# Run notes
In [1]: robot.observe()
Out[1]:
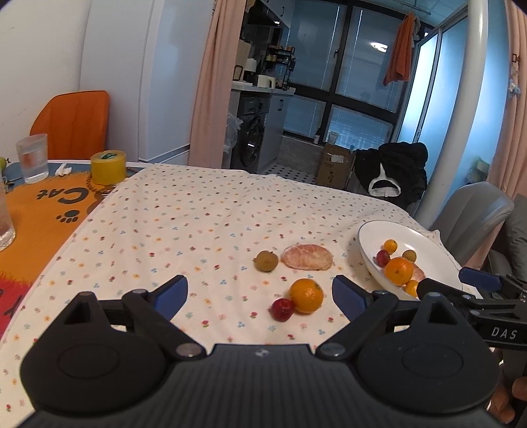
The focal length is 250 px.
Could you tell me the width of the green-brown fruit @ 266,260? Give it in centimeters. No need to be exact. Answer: 3cm
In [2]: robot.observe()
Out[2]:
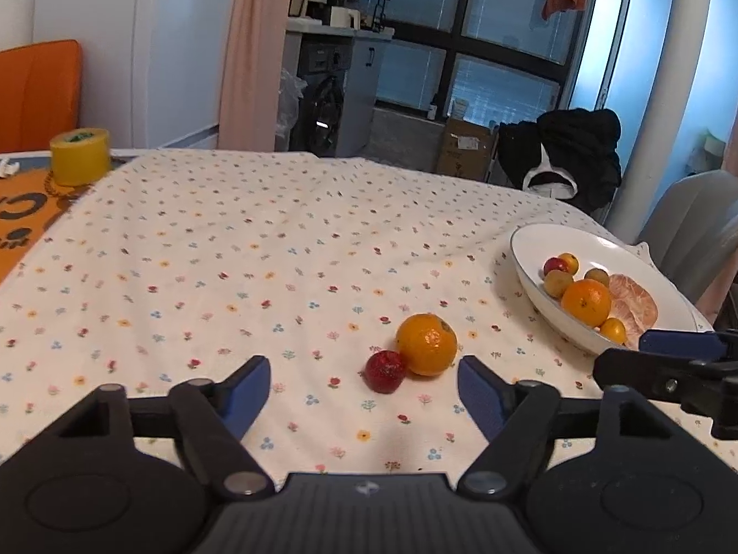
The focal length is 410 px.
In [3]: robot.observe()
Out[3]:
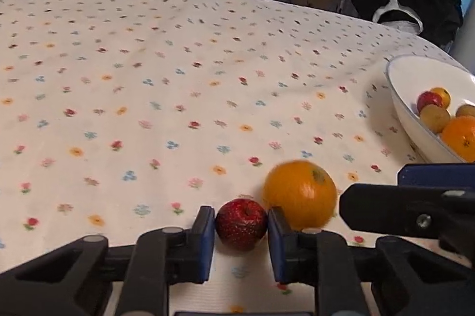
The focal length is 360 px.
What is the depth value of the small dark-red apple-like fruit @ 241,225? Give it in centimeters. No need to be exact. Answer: 15cm
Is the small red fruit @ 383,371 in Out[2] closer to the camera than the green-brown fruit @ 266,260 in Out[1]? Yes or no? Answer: yes
